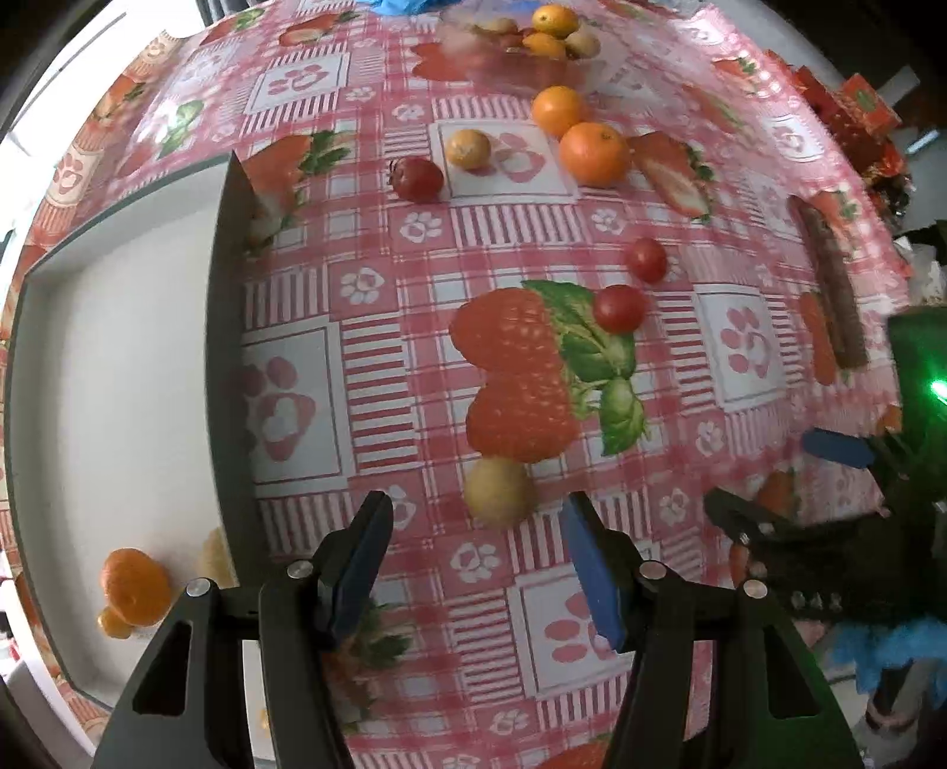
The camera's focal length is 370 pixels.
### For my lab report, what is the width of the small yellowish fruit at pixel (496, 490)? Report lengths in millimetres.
25 millimetres

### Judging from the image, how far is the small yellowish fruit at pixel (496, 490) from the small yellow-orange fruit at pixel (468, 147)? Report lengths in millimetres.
152 millimetres

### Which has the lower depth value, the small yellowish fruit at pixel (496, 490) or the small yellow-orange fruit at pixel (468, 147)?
the small yellowish fruit

